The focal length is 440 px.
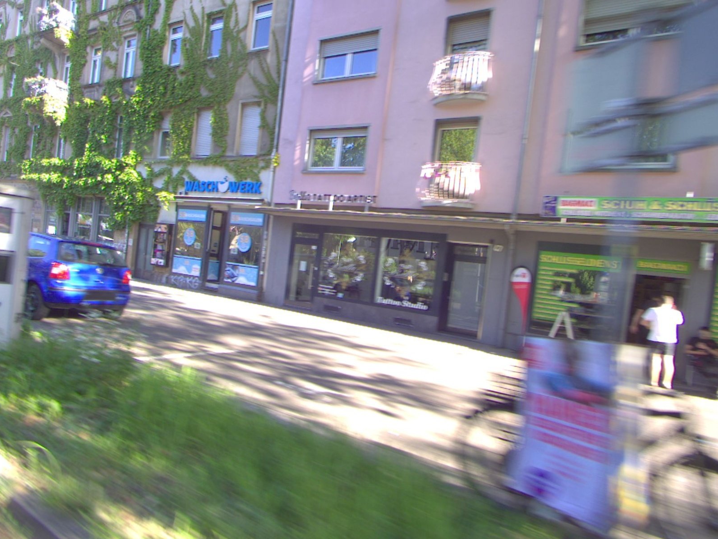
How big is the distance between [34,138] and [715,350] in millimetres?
29881

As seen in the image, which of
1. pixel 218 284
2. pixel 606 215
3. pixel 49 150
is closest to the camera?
pixel 606 215

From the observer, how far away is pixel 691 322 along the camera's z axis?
9656 mm

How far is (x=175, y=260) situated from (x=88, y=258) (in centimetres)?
898

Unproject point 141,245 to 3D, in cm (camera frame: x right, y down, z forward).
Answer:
(-959, -100, 1933)

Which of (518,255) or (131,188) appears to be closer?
(518,255)

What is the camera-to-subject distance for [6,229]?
4.65m

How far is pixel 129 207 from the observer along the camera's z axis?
747 inches

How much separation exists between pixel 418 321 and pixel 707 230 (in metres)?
6.70

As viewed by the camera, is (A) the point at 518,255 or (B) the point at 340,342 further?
(A) the point at 518,255

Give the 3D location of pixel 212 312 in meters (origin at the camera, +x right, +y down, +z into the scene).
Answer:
(-3.88, 1.10, 11.54)

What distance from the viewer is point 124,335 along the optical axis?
289 inches

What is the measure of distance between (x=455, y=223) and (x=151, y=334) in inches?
300

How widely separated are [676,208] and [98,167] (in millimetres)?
21965

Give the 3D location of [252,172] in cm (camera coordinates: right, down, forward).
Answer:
(-379, -333, 1583)

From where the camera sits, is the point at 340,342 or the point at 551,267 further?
the point at 551,267

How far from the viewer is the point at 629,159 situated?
2.26 metres

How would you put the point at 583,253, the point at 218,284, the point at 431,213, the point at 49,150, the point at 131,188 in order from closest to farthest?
the point at 583,253 < the point at 431,213 < the point at 218,284 < the point at 131,188 < the point at 49,150

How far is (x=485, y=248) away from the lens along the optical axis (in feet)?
40.4

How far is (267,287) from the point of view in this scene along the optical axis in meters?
15.3

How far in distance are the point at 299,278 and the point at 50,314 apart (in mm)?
8465

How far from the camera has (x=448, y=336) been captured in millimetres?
12118

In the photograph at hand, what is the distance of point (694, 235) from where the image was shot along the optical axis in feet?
30.0
